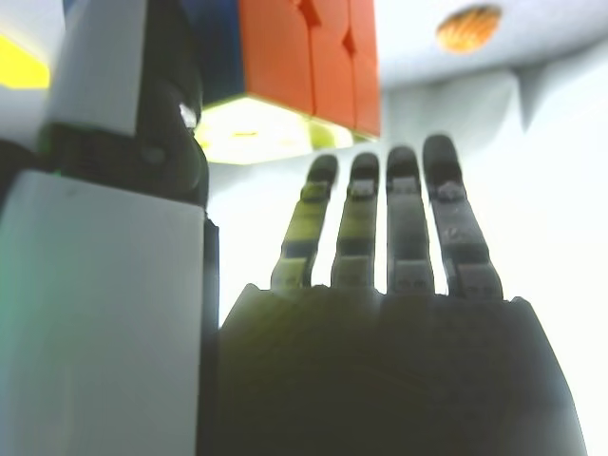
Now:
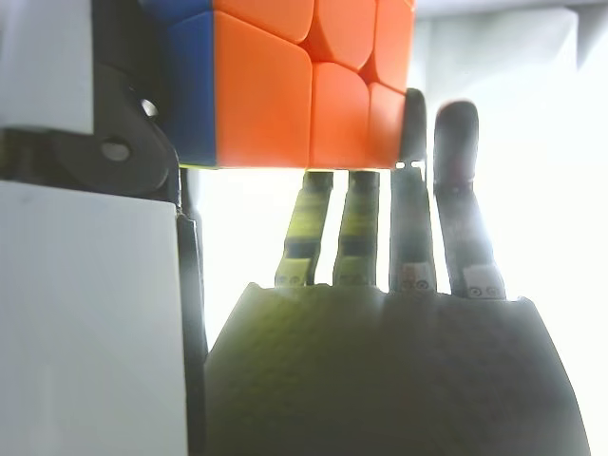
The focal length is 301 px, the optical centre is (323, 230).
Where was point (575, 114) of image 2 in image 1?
[532, 165]
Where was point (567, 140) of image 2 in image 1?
[529, 189]
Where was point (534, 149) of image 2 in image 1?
[500, 200]
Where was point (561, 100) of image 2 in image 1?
[517, 154]
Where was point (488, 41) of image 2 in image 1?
[442, 107]
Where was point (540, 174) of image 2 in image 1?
[509, 222]
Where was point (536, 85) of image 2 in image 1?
[492, 143]
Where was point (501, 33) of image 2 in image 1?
[452, 99]
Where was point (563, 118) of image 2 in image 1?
[522, 170]
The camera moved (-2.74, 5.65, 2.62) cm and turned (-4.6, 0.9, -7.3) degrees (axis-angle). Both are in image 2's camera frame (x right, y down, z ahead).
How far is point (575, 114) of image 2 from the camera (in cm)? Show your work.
Same point in image 1: (532, 165)
Lens distortion: too large to triangulate
Estimated depth ≈ 31.8 cm
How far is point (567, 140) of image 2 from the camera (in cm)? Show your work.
Same point in image 1: (529, 189)
Lens distortion: too large to triangulate
Estimated depth ≈ 32.6 cm
